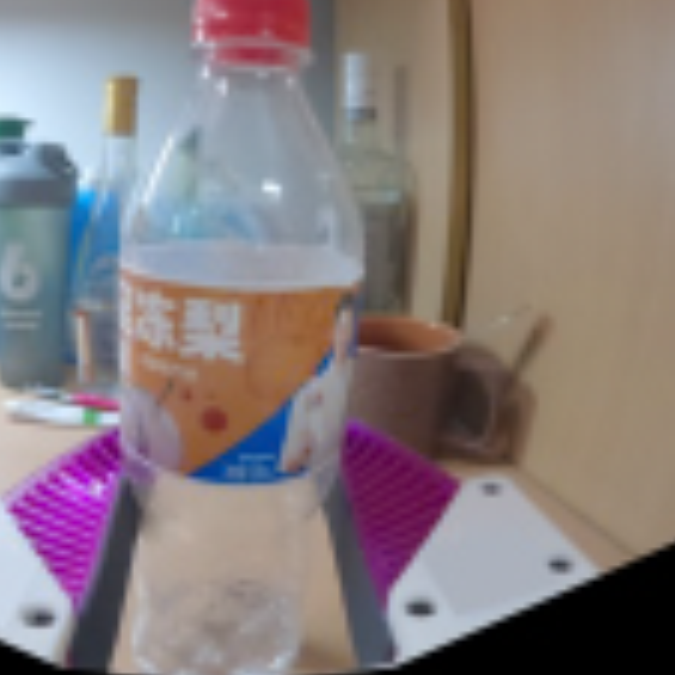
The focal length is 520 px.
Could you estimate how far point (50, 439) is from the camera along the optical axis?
1.166ft

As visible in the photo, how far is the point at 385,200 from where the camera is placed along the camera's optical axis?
471 mm

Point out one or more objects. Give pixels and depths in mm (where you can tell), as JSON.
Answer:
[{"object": "clear bottle", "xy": [235, 355]}, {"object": "red cap", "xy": [253, 14], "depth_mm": 88}]

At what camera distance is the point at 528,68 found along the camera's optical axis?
1.117 feet

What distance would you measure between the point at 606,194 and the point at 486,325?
0.531 ft

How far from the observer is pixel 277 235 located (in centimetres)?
9.4

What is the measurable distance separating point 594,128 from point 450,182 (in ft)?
0.50

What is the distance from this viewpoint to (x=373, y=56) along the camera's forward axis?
520mm

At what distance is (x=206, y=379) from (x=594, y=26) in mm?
332

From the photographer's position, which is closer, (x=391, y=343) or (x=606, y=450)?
(x=606, y=450)

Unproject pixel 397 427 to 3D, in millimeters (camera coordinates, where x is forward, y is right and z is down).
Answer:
(373, 44, 66)

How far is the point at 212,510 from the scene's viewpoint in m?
0.11

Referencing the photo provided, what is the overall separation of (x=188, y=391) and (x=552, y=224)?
0.32m

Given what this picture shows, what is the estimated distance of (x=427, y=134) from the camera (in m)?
0.45

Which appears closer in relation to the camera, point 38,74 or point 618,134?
point 618,134

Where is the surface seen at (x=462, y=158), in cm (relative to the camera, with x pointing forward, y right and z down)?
(42.2, 11.2, -14.6)

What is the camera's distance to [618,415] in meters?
0.30
